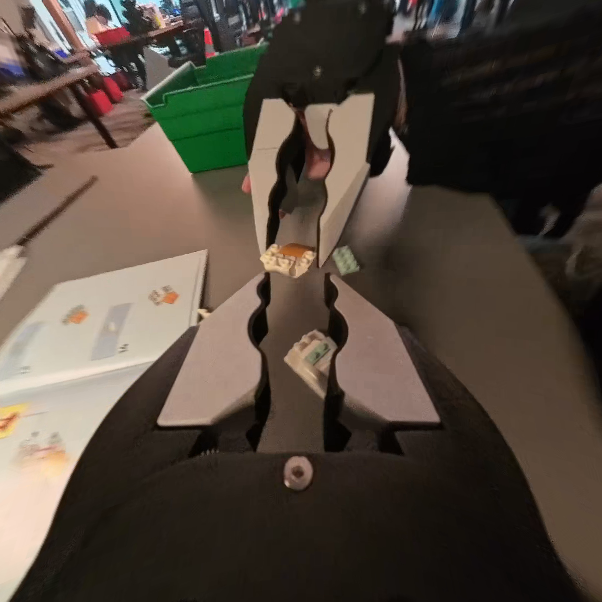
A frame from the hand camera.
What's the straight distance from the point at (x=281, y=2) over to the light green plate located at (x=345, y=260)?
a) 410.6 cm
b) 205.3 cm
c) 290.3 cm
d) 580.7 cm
d
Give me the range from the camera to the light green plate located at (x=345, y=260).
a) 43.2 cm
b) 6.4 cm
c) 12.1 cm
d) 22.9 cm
d
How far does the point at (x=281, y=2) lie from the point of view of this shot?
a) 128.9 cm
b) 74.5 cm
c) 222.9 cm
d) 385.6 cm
d
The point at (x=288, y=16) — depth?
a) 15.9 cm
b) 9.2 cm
a
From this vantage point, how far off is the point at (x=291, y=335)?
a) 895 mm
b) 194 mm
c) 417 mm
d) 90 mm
b
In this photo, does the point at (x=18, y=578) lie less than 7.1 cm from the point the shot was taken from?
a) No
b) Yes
a
